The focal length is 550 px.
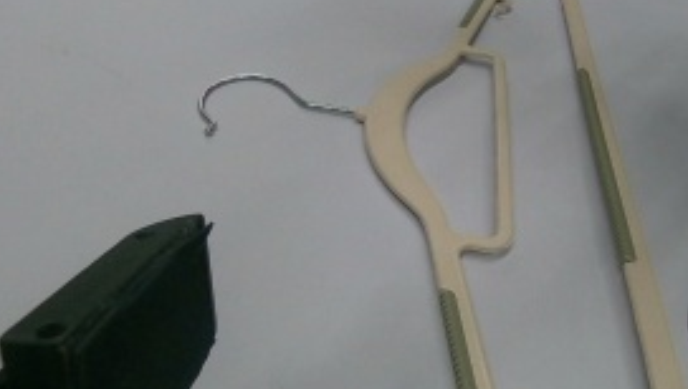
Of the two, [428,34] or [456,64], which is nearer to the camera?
[456,64]

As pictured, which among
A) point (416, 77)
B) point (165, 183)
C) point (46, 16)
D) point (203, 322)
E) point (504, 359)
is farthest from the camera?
point (46, 16)

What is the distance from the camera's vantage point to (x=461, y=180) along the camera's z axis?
0.821 ft

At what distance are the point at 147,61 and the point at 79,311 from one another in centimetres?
25.7

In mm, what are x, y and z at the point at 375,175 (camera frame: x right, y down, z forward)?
(15, -9, 249)

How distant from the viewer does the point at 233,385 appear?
17.6 cm

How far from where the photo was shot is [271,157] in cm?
25.3

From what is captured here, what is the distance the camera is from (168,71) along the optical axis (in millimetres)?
294

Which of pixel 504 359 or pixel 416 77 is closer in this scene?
pixel 504 359

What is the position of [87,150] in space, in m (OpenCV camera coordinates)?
(-0.110, -0.019, 0.249)

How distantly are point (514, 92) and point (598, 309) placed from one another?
0.478 feet

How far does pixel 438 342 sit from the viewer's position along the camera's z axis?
190 mm

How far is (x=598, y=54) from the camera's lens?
34.4cm

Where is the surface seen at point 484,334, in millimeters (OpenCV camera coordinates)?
(51, 51, 193)

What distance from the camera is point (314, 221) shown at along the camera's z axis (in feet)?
0.748

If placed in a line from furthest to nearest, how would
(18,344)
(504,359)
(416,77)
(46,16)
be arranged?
(46,16)
(416,77)
(504,359)
(18,344)

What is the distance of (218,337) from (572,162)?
0.185 metres

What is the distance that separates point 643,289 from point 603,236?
0.031 metres

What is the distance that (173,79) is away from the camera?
11.41 inches

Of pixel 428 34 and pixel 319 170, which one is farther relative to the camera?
pixel 428 34

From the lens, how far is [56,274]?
20.3 cm

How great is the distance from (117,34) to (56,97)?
6.1 centimetres

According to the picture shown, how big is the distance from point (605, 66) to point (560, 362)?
0.221 metres
